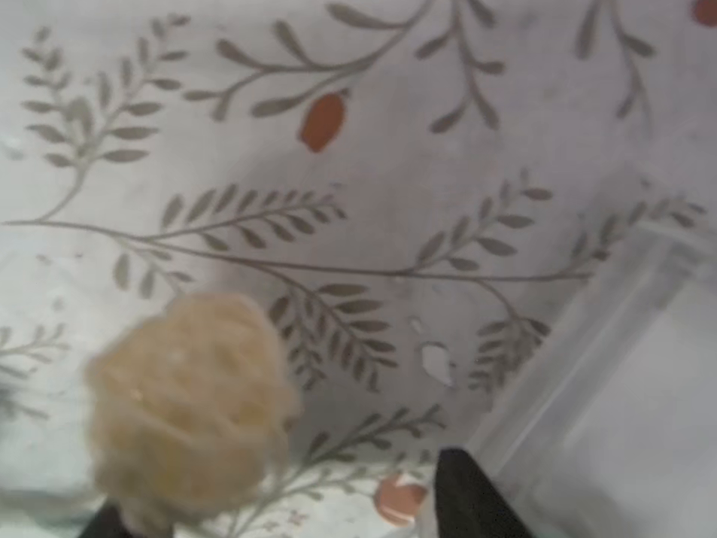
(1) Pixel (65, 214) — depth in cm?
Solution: 9.3 cm.
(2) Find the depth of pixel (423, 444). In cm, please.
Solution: 12.1 cm.
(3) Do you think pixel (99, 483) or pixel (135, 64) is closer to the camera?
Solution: Pixel (135, 64).
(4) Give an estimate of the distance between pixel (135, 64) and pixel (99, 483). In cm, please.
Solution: 8.2 cm.
